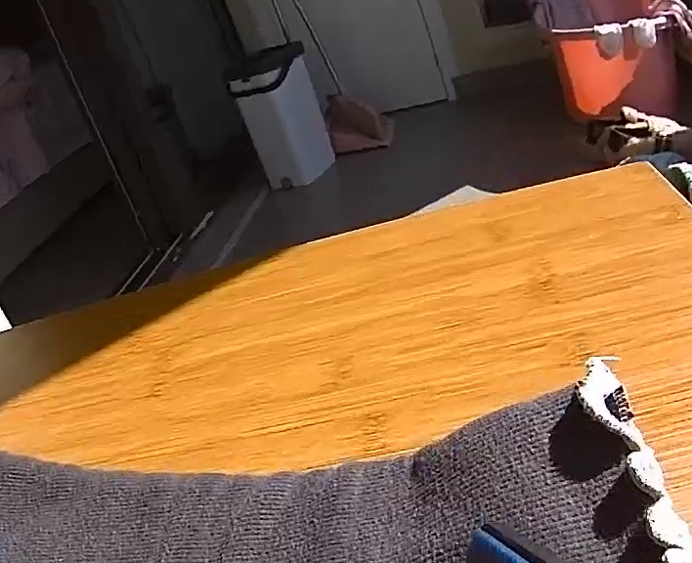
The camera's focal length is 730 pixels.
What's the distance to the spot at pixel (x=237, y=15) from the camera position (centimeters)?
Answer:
235.4 cm
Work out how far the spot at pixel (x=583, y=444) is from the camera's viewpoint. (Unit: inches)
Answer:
6.4 in
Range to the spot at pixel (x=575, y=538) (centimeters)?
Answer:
14.5 cm
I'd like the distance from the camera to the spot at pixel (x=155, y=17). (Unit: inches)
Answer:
79.8 in
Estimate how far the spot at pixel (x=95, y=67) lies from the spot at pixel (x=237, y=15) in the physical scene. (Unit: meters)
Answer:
0.858 m
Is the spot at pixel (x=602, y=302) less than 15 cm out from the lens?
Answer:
nope
